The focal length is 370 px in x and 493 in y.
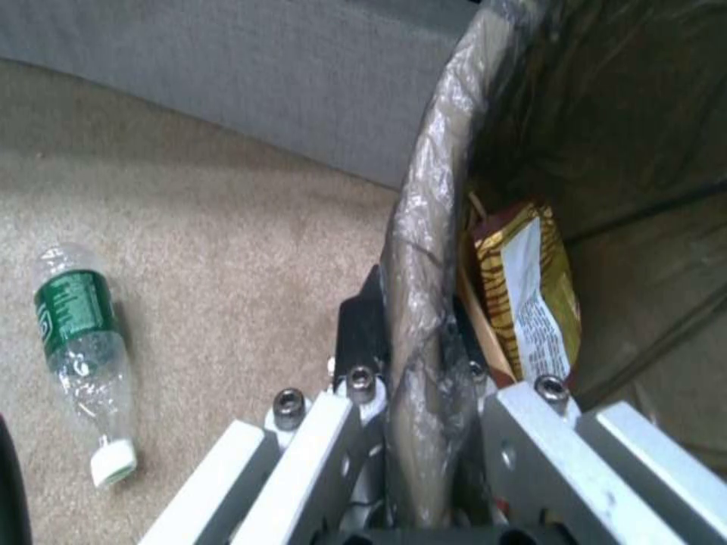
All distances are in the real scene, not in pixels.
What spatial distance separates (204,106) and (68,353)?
269mm

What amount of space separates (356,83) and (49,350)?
0.357 m

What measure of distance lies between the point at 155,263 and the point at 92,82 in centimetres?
23.4

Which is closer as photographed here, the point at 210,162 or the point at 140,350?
the point at 140,350

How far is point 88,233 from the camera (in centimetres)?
42.9

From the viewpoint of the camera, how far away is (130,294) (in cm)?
40.9

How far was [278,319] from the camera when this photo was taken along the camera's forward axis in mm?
421

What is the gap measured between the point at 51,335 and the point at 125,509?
0.453ft

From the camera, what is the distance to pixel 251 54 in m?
0.420

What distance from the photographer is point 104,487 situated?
341 mm

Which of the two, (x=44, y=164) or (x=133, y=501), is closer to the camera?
(x=133, y=501)

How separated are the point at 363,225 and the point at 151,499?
1.037 ft

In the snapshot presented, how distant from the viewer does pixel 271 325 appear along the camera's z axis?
0.417 meters

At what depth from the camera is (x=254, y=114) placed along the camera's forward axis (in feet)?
1.548

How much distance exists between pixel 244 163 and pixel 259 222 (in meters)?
0.071

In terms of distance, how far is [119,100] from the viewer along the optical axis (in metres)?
0.492

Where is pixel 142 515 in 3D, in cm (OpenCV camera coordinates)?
(-20.2, 16.7, 33.9)

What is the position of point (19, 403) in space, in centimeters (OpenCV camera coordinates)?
(-33.0, 9.4, 35.5)

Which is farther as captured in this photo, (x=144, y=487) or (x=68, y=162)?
(x=68, y=162)

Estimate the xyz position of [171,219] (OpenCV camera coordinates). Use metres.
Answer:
(-0.231, -0.049, 0.447)

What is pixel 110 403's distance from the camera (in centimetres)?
34.6
